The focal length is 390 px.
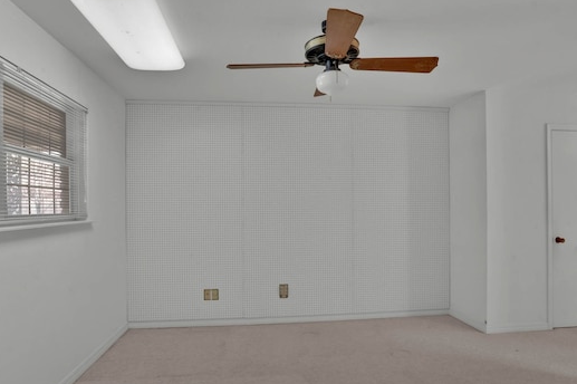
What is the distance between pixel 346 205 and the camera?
413 cm

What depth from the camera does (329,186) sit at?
4.12 metres

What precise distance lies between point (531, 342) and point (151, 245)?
368cm

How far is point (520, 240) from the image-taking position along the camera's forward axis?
365cm

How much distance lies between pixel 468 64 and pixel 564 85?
1.23 metres

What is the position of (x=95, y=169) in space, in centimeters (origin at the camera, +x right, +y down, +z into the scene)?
(-157, -18, 318)

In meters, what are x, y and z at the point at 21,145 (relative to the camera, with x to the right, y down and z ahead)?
(-1.50, -0.26, 2.22)

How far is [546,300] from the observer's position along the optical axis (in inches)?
144

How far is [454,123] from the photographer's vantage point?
4.16 m

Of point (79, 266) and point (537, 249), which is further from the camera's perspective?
point (537, 249)

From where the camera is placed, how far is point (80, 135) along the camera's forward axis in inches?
116

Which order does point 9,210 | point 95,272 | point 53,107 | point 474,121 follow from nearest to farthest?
1. point 9,210
2. point 53,107
3. point 95,272
4. point 474,121

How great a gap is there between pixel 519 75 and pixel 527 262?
175cm

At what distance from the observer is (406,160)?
422cm

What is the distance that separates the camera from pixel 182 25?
2364 millimetres

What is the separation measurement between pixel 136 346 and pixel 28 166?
6.12 feet

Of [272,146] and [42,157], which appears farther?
[272,146]

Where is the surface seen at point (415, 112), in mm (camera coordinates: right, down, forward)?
(1393, -868, 4236)

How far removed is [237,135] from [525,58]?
2596mm

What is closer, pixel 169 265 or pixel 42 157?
pixel 42 157

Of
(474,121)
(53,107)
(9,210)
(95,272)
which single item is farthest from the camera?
(474,121)

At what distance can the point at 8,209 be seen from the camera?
2070 millimetres

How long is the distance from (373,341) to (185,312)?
1879mm
